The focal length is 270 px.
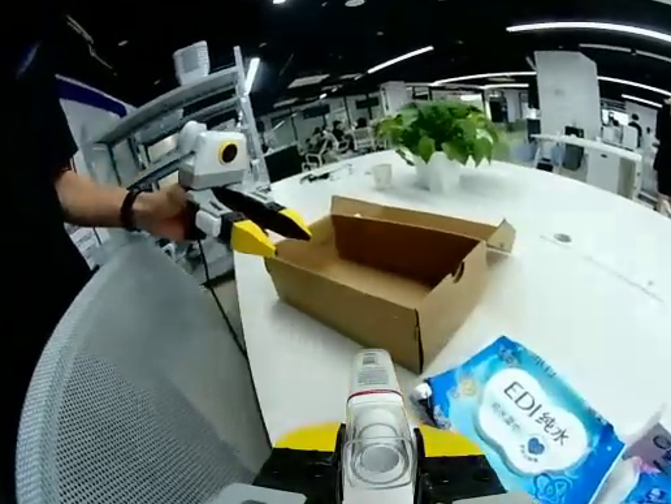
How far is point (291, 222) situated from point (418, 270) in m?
0.210

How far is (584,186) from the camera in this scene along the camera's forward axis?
2.221 ft

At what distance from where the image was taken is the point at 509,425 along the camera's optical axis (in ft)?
0.478

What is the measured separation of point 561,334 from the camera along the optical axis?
0.234m

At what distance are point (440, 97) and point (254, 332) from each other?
6515 mm

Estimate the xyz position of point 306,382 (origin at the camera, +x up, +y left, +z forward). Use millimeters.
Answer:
(-145, 37, 287)

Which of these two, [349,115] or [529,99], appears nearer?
[529,99]

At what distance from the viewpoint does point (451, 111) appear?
66.4cm

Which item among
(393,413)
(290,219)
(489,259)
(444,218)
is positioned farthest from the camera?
(444,218)

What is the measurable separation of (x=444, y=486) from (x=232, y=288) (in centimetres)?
237.2

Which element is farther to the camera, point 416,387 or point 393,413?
point 416,387

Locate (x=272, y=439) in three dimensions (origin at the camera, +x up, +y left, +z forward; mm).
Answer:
(-184, 72, 227)

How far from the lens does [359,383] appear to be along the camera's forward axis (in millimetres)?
130

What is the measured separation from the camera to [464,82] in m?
4.844

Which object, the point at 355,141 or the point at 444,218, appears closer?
the point at 444,218

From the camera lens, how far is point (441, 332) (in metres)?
0.259

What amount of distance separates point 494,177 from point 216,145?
3.057 ft

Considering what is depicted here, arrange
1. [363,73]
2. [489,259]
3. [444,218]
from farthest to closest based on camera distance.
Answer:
[363,73], [444,218], [489,259]

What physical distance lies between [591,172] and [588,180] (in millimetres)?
102

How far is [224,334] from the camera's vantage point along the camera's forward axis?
1.264 feet

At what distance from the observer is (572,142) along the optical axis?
2.182 metres

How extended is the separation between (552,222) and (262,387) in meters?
0.653

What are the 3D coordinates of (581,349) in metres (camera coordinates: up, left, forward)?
(-0.100, -0.276, 0.203)
